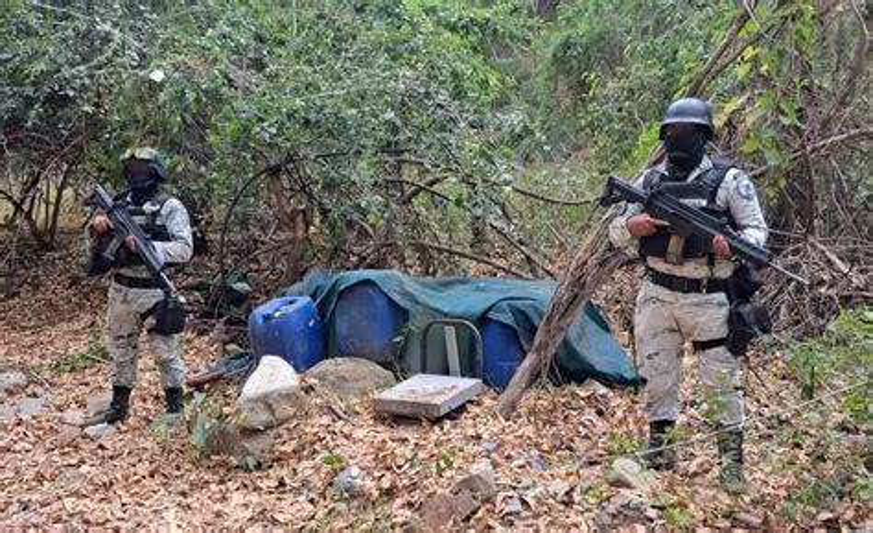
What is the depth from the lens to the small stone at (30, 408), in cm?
636.1
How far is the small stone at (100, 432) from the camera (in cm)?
560.9
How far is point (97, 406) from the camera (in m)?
6.186
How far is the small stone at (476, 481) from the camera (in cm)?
391.8
